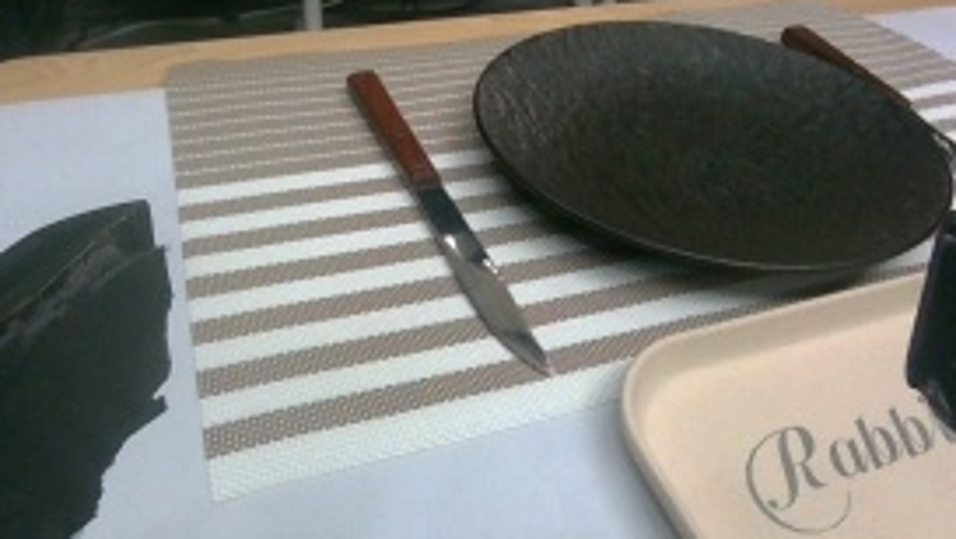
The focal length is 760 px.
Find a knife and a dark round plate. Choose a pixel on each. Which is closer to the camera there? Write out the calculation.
Knife: pixel (474, 267), depth: about 28.6 cm
Dark round plate: pixel (684, 134), depth: about 36.1 cm
Compare the depths: 28.6 < 36.1
Answer: knife
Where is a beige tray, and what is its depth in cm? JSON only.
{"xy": [772, 404], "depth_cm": 24.0}
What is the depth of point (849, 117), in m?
0.369
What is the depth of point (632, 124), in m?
0.365
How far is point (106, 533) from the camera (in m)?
0.197
